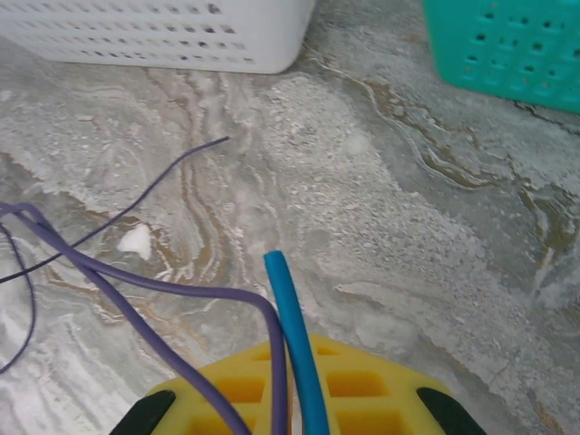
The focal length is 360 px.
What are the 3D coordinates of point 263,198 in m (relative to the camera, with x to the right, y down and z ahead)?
(-0.014, -0.010, 0.182)

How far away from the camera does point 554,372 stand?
13.0 centimetres

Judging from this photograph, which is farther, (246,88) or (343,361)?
(246,88)

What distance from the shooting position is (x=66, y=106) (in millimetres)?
240

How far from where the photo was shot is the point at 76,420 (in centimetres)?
16.1

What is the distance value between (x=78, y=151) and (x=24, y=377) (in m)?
0.130

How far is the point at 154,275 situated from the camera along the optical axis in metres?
0.179

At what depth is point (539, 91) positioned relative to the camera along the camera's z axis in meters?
0.151

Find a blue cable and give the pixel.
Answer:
(292, 317)

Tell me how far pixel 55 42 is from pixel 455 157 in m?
0.239

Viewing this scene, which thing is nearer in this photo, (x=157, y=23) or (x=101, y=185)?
(x=157, y=23)

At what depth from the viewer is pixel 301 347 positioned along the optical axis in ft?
0.258

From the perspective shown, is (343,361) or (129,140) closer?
(343,361)

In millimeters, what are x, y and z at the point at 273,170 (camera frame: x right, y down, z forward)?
(-9, -25, 186)

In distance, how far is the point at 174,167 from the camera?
201 millimetres

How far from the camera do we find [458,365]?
0.137m

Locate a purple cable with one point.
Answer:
(137, 282)

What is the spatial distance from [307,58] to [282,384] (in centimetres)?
19.1

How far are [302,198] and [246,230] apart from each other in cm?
3.2
